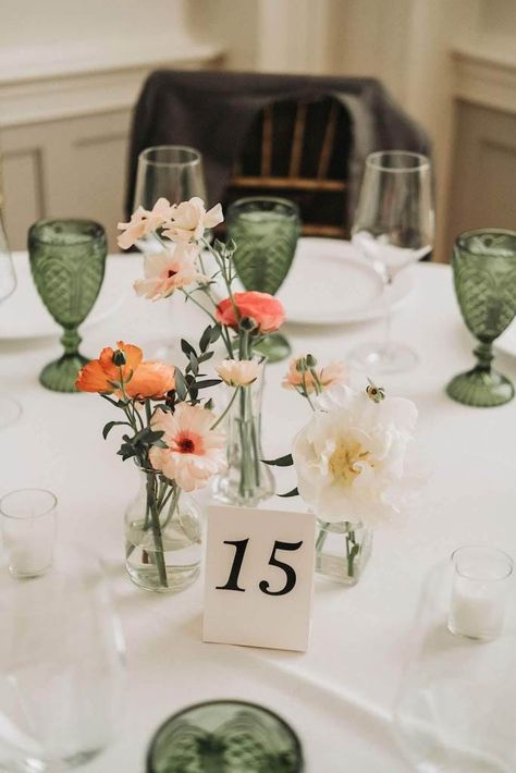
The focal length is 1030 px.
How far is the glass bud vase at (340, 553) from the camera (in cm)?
92.3
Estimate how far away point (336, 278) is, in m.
1.566
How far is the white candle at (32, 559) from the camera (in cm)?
79.2
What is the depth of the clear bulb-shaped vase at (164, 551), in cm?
91.1
